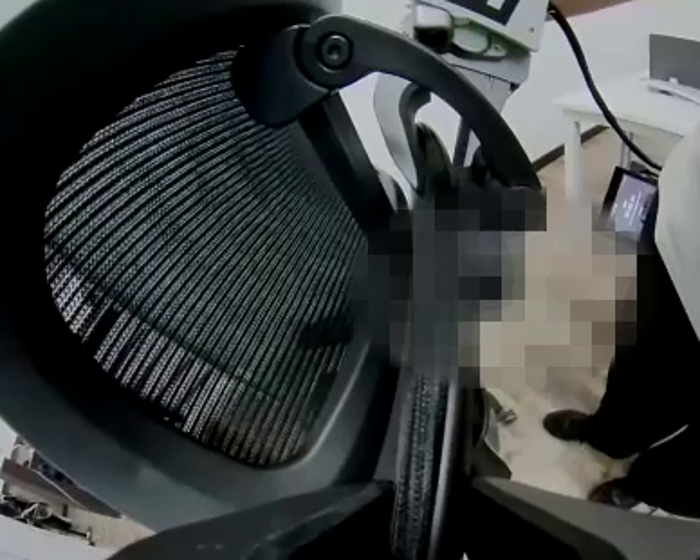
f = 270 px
How much distance separates the camera from the spot at pixel (605, 494) in mm? No need to be exact.
Answer: Somewhere near 470 mm.
In this picture, how far from the camera is the spot at pixel (558, 438) in mm? No need to be exact.
Answer: 737 mm from the camera.
From this vantage point, how far off is the spot at pixel (383, 102) in mm? No need to be exact.
Answer: I'd estimate 206 mm.
Depth to the spot at pixel (587, 389), please. Report lengths in mm. No need to be exact.
Answer: That's 785 mm.
